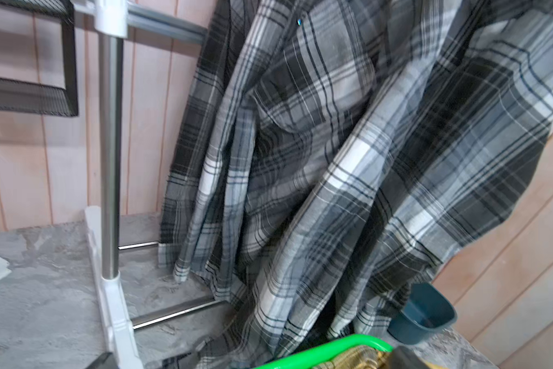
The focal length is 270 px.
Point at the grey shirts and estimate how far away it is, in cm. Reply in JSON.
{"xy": [357, 144], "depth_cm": 25.6}
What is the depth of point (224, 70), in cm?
43.5
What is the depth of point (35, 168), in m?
0.485
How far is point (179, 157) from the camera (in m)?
0.476
